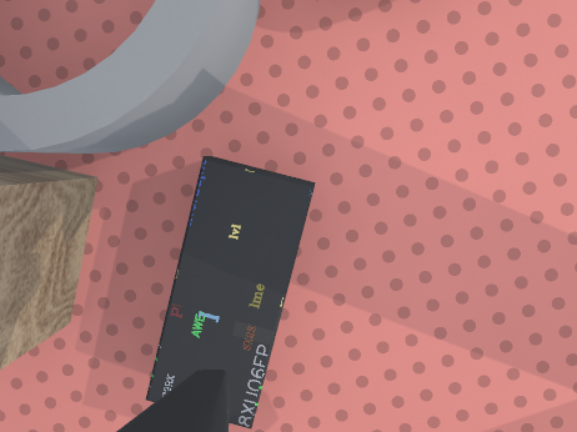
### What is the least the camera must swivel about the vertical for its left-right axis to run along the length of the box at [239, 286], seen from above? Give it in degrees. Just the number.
76

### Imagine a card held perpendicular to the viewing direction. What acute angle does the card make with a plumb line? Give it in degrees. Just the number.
84

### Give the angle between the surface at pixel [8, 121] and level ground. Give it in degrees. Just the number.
0

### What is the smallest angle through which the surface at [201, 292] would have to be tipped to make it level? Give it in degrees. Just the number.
0

